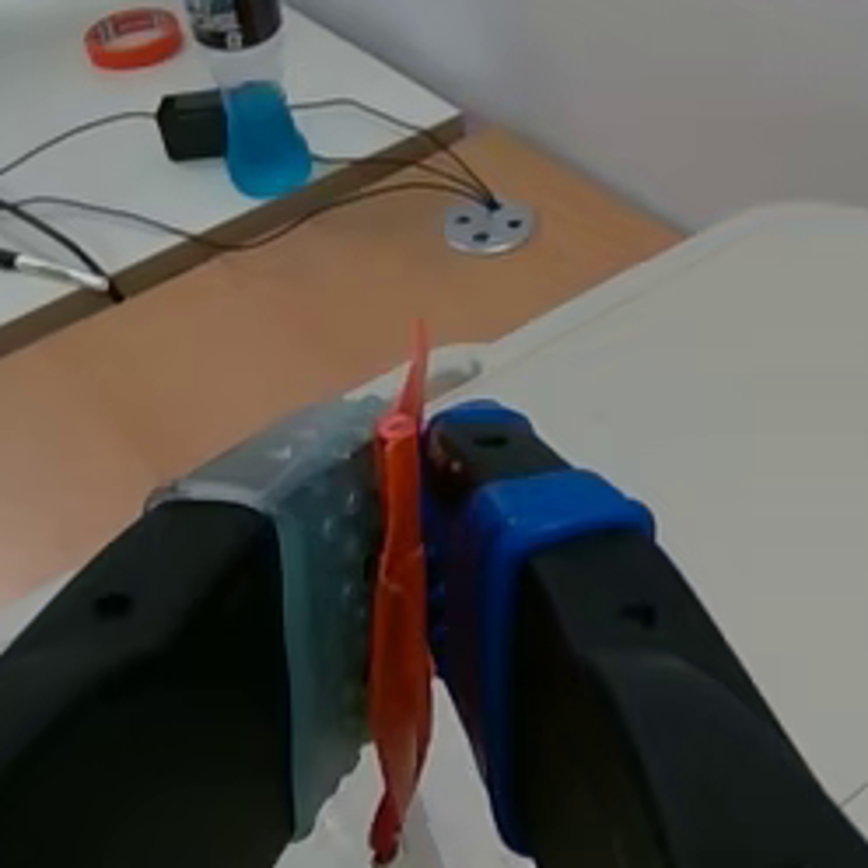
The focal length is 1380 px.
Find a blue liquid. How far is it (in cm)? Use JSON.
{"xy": [267, 159], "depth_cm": 113.2}
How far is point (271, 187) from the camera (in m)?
1.14
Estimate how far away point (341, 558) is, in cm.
11.4
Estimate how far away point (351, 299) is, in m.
1.03
